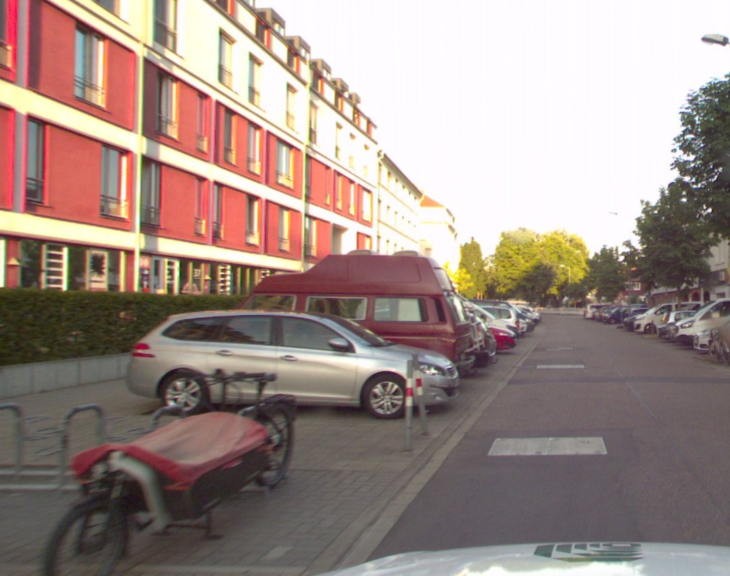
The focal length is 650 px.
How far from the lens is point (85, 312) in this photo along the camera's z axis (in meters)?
14.1

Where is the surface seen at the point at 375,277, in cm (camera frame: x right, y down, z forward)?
(32, -19, 1235)

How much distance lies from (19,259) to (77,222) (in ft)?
8.12

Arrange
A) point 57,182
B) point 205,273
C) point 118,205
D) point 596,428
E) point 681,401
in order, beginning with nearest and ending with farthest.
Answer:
point 596,428
point 681,401
point 57,182
point 118,205
point 205,273

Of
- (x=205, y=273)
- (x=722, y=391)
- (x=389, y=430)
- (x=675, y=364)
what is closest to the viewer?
(x=389, y=430)

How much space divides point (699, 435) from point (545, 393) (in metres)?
4.63

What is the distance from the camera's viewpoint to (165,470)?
14.0ft

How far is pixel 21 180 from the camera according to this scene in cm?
2259

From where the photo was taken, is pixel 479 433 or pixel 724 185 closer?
pixel 479 433

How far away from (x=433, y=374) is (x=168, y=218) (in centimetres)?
2143

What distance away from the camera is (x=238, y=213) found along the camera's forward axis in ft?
112

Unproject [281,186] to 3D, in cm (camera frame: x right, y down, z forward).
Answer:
(-387, -537, 3884)

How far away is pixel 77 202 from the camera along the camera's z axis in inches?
972

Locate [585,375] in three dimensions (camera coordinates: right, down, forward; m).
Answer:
(5.08, 2.03, 14.47)

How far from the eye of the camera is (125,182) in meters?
26.9

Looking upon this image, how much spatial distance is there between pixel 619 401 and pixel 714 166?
11185 millimetres

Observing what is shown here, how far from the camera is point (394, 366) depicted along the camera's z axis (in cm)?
945

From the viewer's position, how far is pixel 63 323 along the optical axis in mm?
13481

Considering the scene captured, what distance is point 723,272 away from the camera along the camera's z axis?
38.9m

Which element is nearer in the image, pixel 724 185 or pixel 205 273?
pixel 724 185

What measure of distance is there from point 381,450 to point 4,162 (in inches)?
714

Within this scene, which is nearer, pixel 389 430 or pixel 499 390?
pixel 389 430

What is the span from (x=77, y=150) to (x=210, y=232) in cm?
787
